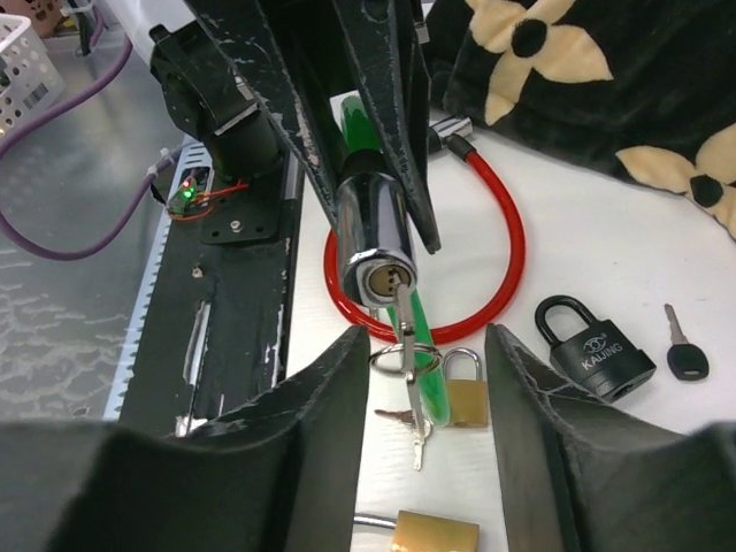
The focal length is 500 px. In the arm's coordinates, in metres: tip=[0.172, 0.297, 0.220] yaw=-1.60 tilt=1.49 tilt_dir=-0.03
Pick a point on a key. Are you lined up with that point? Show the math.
Key: pixel (688, 361)
Spot straight below the gripper: (428, 333)
Offset right in the picture ≈ 0.175 m
Offset up in the picture ≈ 0.080 m (measured parallel to the ground, though from here the point appears below the landing spot)
Picture right, in the arm's axes = (cos(yaw), sin(yaw)) = (cos(-1.60), sin(-1.60)) = (-0.029, -1.000)
Picture up, in the arm's axes = (-sin(yaw), cos(yaw)) = (1.000, -0.029)
Move = offset right × picture right + offset up × picture up = 0.175 × (-0.029, -1.000) + 0.080 × (1.000, -0.029) = (0.075, -0.177) m
Target = tip + move = (0.172, 0.297) + (0.075, -0.177) = (0.247, 0.120) m
Length of the move = √(0.075² + (-0.177)²) = 0.192 m
Lined up (within 0.02 m)? 0.192 ≥ 0.02, so no
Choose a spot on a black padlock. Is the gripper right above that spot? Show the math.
Black padlock: pixel (603, 362)
Spot straight below the gripper: (428, 333)
Offset right in the picture ≈ 0.108 m
Offset up in the picture ≈ 0.072 m (measured parallel to the ground, though from here the point appears below the landing spot)
Picture right, in the arm's axes = (cos(yaw), sin(yaw)) = (cos(-1.60), sin(-1.60)) = (-0.029, -1.000)
Picture up, in the arm's axes = (-sin(yaw), cos(yaw)) = (1.000, -0.029)
Move = offset right × picture right + offset up × picture up = 0.108 × (-0.029, -1.000) + 0.072 × (1.000, -0.029) = (0.069, -0.110) m
Target = tip + move = (0.172, 0.297) + (0.069, -0.110) = (0.241, 0.187) m
Length of the move = √(0.069² + (-0.110)²) = 0.130 m
Lined up (within 0.02 m)? 0.130 ≥ 0.02, so no
